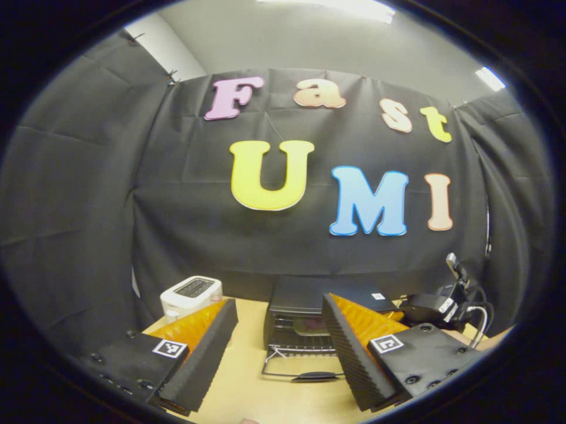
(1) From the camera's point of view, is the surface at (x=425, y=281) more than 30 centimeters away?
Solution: yes
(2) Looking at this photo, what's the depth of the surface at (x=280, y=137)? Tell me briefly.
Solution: About 80.0 centimeters from the camera.
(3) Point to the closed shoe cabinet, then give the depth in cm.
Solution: I'd need a view that shows the closed shoe cabinet, and this one doesn't.
